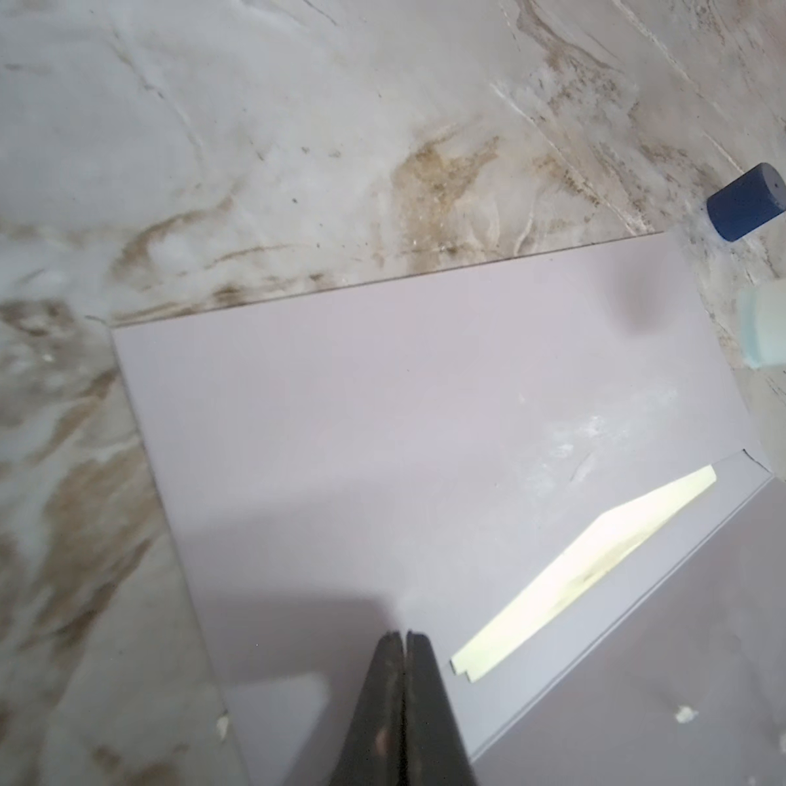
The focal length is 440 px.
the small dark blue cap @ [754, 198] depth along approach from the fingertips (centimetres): 16.9
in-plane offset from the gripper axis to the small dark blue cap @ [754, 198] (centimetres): right 17.0, up 8.0
